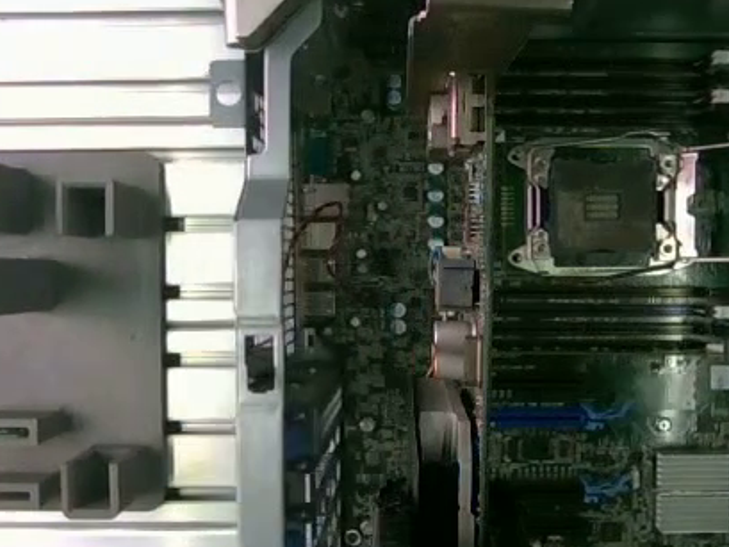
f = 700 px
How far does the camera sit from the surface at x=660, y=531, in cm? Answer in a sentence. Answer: Along the camera's viewing axis, the surface at x=660, y=531 is 37.1 cm out.
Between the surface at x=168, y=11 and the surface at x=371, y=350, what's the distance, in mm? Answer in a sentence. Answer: The 3D distance between the surface at x=168, y=11 and the surface at x=371, y=350 comes to 228 mm.
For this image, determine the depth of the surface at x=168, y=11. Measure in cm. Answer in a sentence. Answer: The surface at x=168, y=11 appears at a camera distance of 41.6 cm.
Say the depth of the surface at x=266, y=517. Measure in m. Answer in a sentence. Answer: The camera sees the surface at x=266, y=517 at a depth of 0.241 m.
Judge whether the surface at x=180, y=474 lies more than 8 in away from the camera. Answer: Yep.
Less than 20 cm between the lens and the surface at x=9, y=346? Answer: Nope.
